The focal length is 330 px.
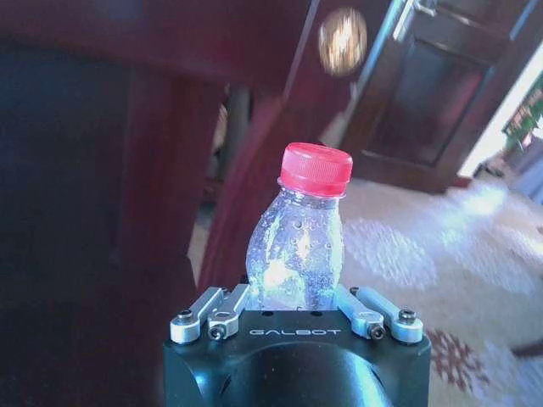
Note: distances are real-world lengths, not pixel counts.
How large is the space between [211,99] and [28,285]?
0.56m

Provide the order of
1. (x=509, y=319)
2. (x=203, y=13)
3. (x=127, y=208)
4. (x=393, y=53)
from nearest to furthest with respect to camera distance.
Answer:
(x=203, y=13) → (x=127, y=208) → (x=509, y=319) → (x=393, y=53)

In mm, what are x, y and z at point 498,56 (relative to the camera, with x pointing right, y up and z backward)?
(1220, 793, -1746)

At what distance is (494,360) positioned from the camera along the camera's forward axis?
105.6 cm

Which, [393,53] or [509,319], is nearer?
[509,319]

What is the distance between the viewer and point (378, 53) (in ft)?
5.38

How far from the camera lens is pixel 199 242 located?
1077 mm

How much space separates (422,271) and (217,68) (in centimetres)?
136.2

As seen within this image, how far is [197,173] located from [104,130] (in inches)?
8.34

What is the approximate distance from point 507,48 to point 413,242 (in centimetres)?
116.6

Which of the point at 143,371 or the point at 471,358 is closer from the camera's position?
the point at 143,371

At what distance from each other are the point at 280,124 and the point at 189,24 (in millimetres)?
119

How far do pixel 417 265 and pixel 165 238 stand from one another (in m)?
1.06

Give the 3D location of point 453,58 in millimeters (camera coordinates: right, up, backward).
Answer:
(966, 767, -1717)

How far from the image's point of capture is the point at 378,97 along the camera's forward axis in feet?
5.83

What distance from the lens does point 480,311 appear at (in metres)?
1.26

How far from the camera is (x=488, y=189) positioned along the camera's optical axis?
2697mm

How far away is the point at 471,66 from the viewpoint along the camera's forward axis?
1.75 metres

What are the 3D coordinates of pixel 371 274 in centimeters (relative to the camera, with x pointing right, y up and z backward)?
(38.6, -25.8, -124.4)

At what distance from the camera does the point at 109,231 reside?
2.552ft

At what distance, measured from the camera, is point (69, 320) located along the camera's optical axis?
67.6cm

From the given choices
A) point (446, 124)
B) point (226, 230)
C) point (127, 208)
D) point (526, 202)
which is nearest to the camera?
point (226, 230)
